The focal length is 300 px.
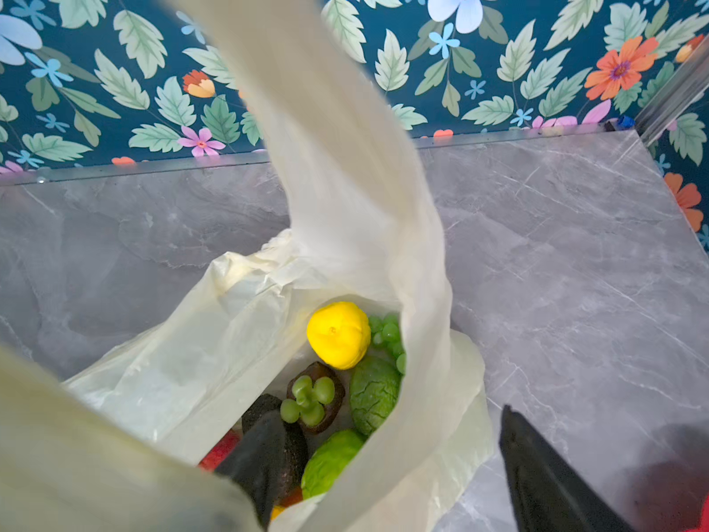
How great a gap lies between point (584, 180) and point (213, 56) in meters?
0.511

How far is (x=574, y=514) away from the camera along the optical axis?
0.181 ft

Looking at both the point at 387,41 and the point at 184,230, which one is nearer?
the point at 387,41

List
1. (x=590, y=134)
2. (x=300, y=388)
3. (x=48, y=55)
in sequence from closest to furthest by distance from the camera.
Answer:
(x=300, y=388)
(x=48, y=55)
(x=590, y=134)

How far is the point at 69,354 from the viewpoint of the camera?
0.386m

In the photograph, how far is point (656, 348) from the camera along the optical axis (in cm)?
30.9

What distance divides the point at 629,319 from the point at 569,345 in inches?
3.31

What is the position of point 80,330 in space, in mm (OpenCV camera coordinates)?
(-319, 70, 395)

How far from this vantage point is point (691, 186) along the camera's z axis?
38.8 cm

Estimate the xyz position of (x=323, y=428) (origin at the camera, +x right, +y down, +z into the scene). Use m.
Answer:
(-0.024, 0.127, 0.259)

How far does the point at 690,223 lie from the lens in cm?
39.4

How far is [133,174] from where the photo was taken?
1.572ft

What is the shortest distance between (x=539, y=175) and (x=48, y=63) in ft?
2.043

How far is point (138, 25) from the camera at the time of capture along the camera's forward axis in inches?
13.37

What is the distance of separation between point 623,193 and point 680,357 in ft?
0.695

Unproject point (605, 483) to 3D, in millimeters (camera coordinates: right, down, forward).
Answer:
(248, 202, 274)

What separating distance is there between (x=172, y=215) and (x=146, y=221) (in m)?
0.035

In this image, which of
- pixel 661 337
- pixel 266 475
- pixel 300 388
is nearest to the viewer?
pixel 266 475

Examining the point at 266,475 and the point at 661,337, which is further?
the point at 661,337

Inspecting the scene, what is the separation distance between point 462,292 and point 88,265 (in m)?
0.480

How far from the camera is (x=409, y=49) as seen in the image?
1.130 ft

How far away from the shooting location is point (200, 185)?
0.461 m

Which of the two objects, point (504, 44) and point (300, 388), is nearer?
point (300, 388)
